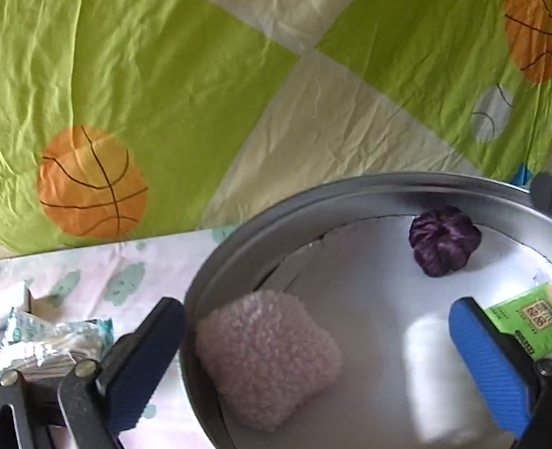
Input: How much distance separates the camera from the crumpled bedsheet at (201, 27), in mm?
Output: Around 224 mm
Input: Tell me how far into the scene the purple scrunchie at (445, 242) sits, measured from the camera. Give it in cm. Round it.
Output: Around 21 cm
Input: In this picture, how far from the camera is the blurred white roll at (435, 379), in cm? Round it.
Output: Around 13 cm
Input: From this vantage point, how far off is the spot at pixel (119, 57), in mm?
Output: Around 228 mm
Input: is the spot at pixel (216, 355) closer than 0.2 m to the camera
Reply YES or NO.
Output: YES
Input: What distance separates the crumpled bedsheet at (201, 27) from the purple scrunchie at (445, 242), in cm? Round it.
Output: Around 26 cm
